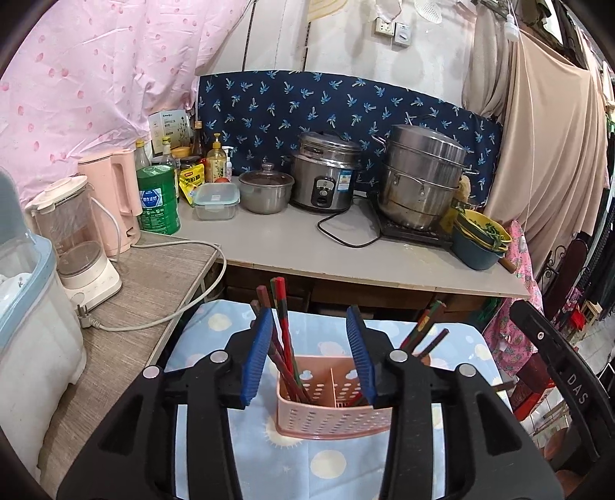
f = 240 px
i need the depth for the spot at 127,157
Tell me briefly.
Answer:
Approximately 35.3 cm.
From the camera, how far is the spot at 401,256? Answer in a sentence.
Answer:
It's about 67.1 cm away.
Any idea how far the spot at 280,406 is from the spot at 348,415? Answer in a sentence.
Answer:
My estimate is 7.4 cm.
